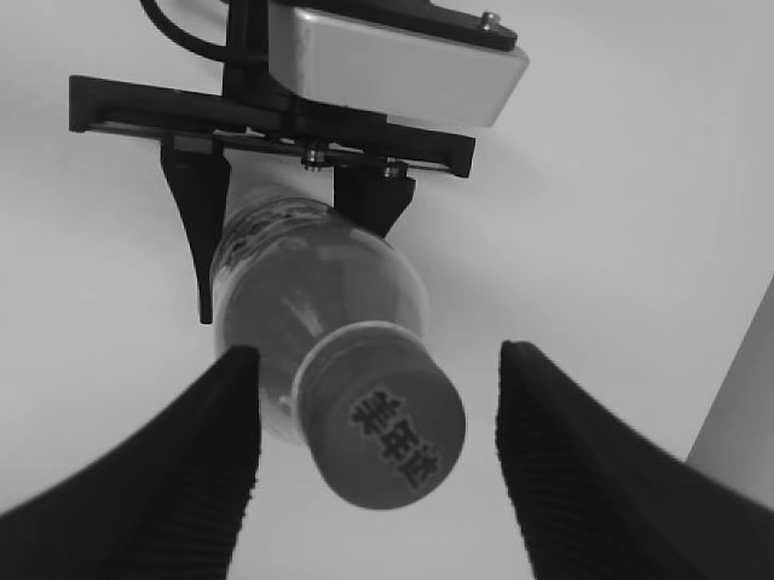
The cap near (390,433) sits 11 cm from the camera.
